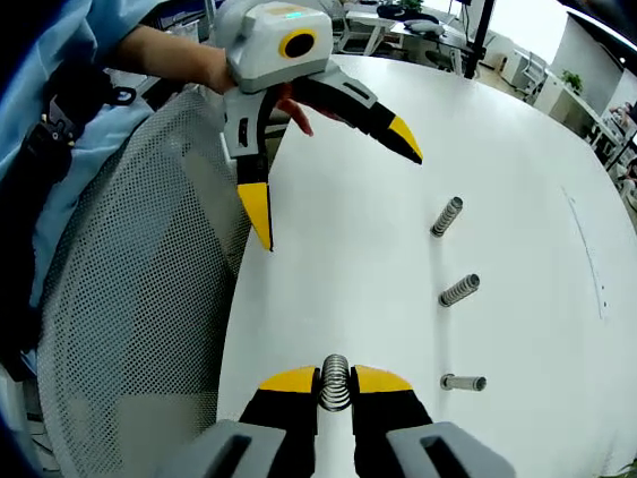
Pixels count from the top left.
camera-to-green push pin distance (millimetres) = no green push pin visible
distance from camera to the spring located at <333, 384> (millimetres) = 98
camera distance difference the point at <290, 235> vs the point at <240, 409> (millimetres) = 87
